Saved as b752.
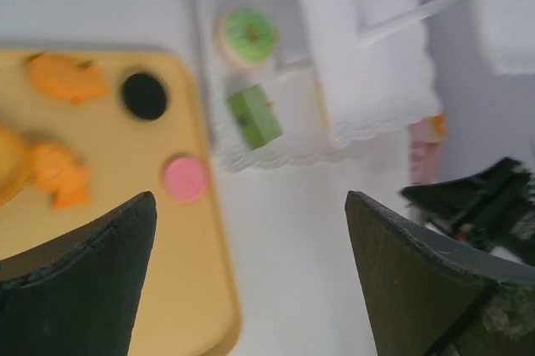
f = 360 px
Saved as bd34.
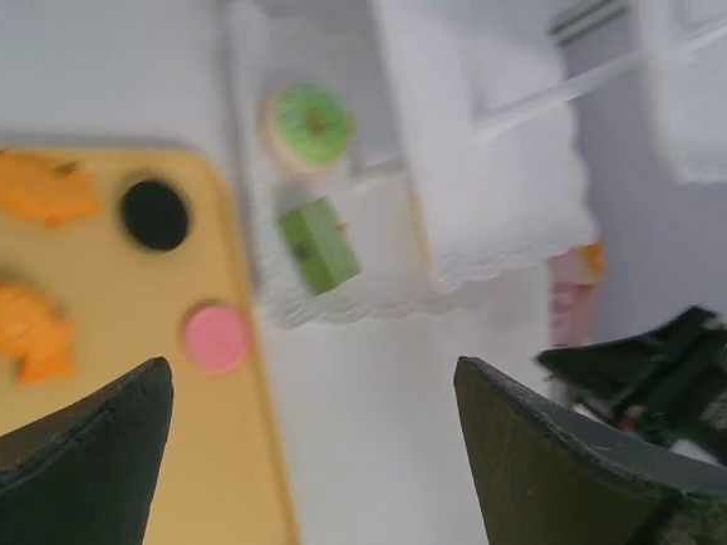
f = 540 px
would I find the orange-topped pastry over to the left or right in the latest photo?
left
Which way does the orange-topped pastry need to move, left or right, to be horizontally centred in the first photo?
right
